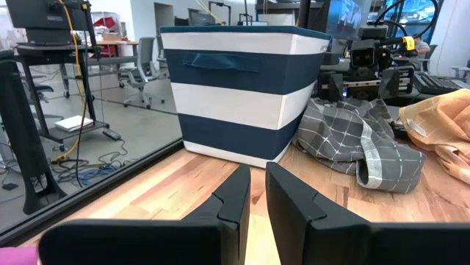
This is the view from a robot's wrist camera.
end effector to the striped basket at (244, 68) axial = 31.6 cm
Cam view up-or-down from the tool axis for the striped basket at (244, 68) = Up
